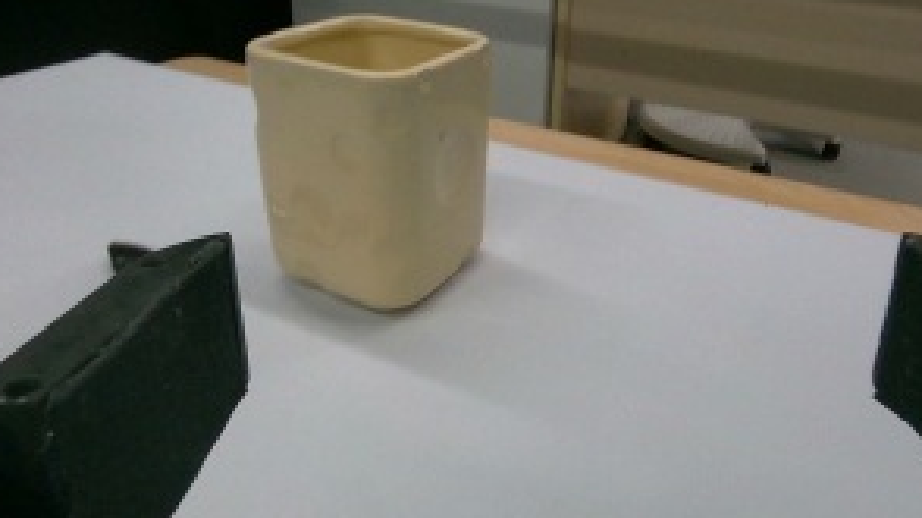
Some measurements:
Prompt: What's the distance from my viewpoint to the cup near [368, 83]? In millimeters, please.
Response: 243

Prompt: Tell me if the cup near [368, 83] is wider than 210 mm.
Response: No.

